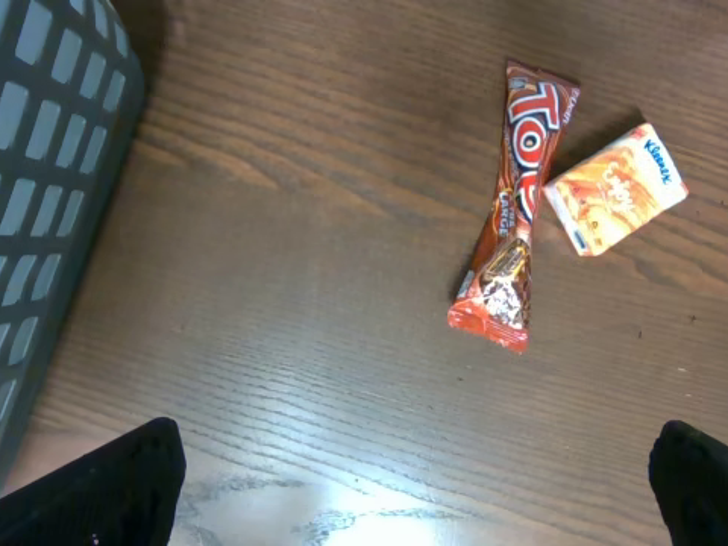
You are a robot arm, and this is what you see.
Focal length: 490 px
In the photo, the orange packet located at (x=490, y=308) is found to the right of the gripper.
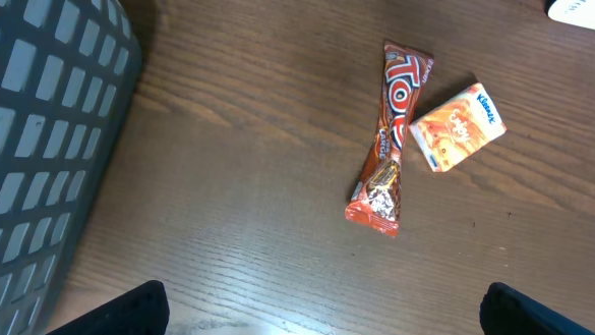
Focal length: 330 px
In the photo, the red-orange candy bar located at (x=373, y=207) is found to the right of the gripper.
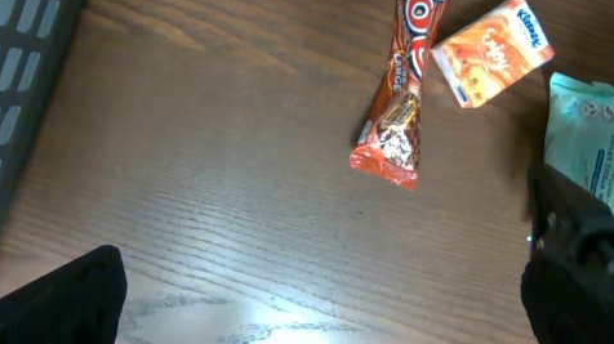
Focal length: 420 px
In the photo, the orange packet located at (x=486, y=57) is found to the right of the gripper.
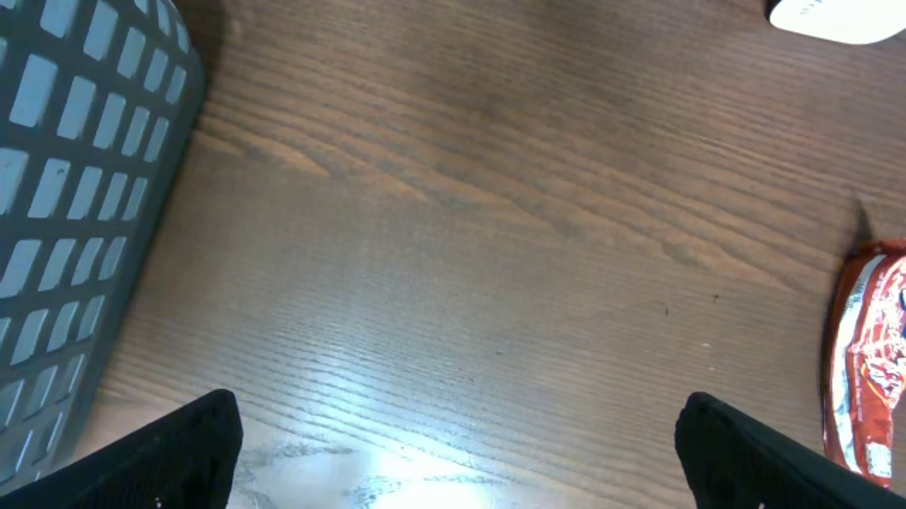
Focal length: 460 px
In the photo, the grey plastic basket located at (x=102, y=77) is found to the left of the gripper.
